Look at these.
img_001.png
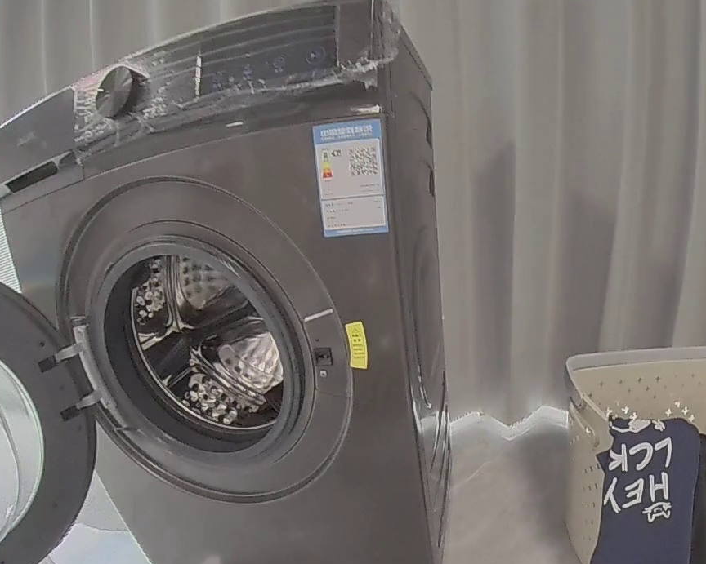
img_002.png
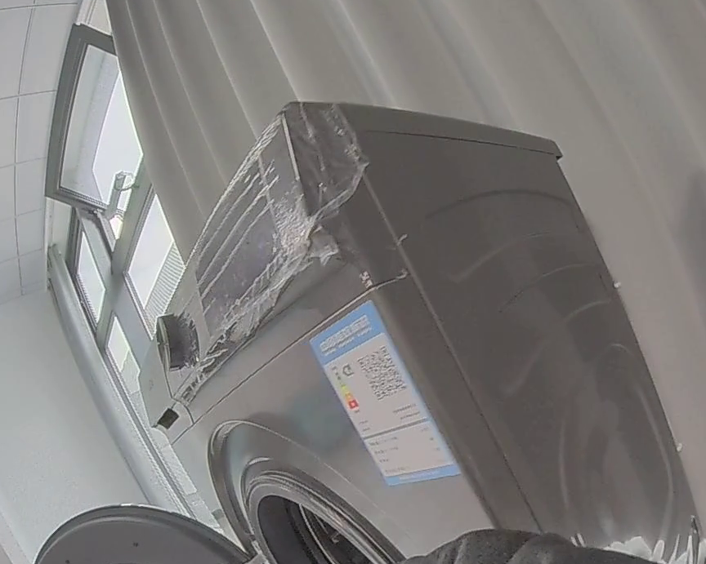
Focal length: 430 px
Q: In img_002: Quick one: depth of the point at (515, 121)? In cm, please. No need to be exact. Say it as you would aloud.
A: Sixty-six centimetres.
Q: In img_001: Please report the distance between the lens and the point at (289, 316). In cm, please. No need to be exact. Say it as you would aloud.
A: Fifty-one centimetres.
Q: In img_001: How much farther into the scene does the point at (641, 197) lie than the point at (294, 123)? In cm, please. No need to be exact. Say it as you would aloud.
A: Thirty-nine centimetres.
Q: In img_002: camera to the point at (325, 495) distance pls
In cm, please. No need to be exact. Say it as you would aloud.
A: Thirty-six centimetres.
